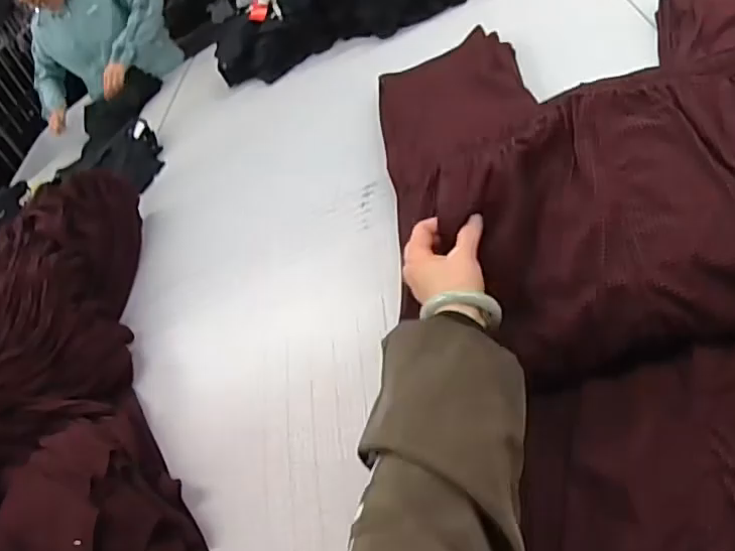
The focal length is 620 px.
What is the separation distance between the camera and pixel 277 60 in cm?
155.5

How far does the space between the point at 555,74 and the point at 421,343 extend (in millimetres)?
655

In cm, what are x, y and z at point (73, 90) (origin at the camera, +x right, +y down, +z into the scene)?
(-132.1, -74.3, 236.8)

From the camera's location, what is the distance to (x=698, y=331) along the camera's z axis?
0.476m

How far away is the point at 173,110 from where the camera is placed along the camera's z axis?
72.61 inches

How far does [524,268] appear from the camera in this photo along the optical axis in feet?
1.825

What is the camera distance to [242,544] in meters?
0.695

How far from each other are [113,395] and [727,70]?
958 millimetres

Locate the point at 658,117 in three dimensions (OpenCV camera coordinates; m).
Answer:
(0.276, -0.159, 0.545)

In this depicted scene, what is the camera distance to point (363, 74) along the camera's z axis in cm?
132.6

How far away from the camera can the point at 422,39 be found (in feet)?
4.254

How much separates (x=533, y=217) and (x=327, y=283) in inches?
15.51

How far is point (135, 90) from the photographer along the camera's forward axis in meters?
2.203

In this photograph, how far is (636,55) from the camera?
88.1cm

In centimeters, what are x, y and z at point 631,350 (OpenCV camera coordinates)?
(22.9, 6.7, 50.5)

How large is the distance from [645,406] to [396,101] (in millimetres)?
713
